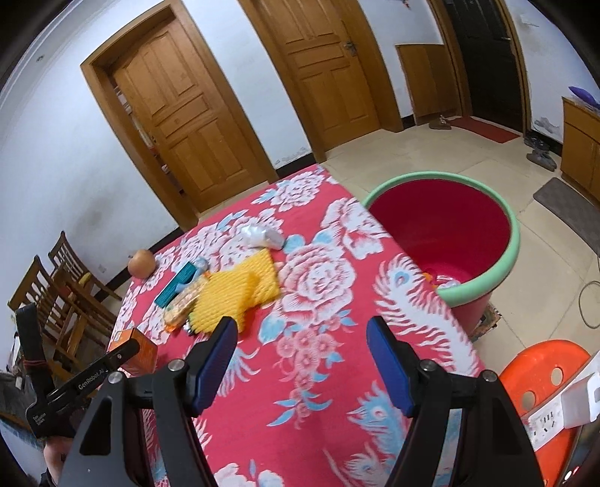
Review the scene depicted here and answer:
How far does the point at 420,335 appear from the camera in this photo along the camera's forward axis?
6.48 inches

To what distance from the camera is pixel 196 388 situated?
6.5 centimetres

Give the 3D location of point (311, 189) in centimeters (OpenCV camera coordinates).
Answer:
(2.0, -13.0, 40.8)

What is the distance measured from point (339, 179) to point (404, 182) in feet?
4.23

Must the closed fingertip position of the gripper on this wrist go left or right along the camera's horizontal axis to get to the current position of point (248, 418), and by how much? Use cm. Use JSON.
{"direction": "left", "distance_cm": 4.8}

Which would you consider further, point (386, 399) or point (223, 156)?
point (223, 156)

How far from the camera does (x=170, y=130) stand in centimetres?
157.0

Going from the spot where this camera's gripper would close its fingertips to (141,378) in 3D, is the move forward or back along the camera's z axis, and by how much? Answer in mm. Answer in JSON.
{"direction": "back", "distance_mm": 63}

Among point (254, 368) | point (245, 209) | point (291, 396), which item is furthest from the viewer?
point (245, 209)

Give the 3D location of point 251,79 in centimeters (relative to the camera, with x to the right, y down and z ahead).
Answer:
(-36.9, -134.7, 129.6)

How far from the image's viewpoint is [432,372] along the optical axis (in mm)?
67

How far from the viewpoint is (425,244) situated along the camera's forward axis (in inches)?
16.52

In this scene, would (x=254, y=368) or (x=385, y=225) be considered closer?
(x=254, y=368)

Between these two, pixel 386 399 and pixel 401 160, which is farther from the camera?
pixel 401 160

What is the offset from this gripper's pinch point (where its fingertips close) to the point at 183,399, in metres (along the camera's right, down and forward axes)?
(-0.040, 0.010, -0.069)

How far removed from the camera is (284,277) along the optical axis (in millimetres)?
275

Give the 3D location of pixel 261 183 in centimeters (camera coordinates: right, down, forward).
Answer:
(-35.9, -71.7, 203.6)

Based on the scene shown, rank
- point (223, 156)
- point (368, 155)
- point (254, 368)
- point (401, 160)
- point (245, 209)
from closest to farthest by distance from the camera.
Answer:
1. point (254, 368)
2. point (245, 209)
3. point (401, 160)
4. point (368, 155)
5. point (223, 156)

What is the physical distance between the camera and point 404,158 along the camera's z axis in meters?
1.44

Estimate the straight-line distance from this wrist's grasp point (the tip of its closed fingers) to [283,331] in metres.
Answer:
0.10

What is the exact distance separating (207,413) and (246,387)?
0.06 meters

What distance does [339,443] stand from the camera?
12.9 centimetres

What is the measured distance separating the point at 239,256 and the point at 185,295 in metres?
0.10

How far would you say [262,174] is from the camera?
1977mm

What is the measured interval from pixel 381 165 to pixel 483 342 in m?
1.34

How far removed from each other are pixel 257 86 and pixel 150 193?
1.22 metres

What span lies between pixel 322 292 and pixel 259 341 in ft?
0.27
